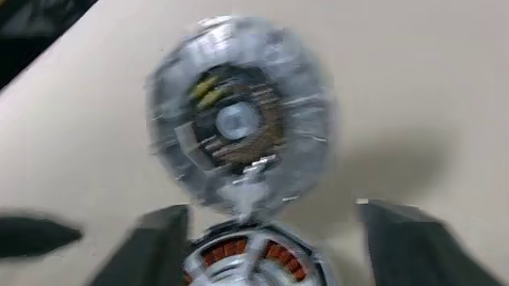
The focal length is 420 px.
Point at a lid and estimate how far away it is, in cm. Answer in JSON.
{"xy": [239, 101], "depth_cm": 18.2}
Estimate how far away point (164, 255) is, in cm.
8.2
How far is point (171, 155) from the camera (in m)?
0.197
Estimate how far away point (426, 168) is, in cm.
21.0
